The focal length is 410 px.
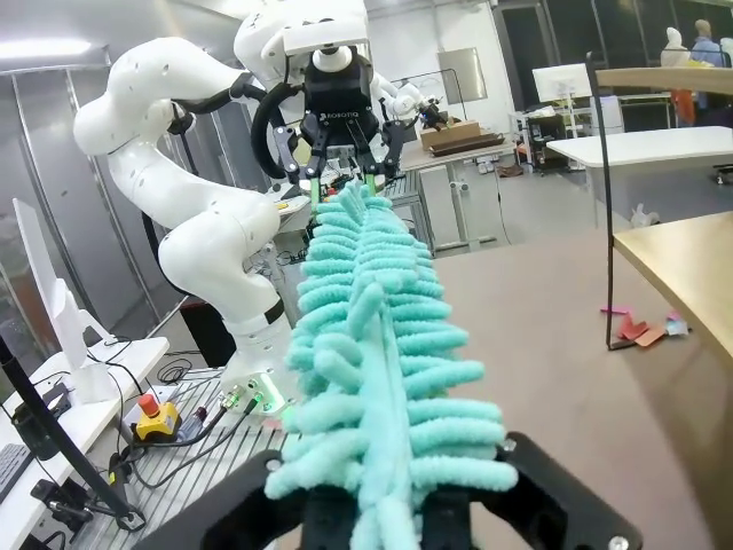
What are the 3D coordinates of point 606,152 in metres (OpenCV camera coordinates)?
(0.248, -0.138, 0.365)

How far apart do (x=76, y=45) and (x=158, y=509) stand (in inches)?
133.89

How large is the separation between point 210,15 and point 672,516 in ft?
14.500

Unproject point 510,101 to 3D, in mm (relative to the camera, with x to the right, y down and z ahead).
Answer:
(2196, -2839, 5690)

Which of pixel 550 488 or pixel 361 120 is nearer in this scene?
pixel 550 488

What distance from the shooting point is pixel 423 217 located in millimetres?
2129

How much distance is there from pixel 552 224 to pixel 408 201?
1708 millimetres

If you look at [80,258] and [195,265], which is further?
[80,258]

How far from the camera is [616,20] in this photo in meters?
4.887

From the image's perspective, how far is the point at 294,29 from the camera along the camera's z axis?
0.322 meters

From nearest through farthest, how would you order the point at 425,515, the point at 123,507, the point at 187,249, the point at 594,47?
1. the point at 425,515
2. the point at 123,507
3. the point at 187,249
4. the point at 594,47

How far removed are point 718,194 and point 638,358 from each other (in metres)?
3.662

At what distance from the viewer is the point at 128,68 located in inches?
21.06

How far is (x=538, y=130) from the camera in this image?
4.658 metres

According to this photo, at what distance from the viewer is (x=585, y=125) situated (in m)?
4.698

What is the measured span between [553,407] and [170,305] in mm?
4044

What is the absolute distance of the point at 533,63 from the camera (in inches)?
217.61

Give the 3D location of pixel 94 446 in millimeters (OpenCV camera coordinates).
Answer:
(-601, 354, 716)

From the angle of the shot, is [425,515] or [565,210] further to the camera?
[565,210]

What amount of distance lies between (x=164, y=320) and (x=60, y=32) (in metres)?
2.776

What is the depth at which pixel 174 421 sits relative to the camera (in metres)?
0.762

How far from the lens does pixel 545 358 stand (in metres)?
0.502

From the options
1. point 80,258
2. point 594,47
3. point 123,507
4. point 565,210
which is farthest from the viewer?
point 594,47
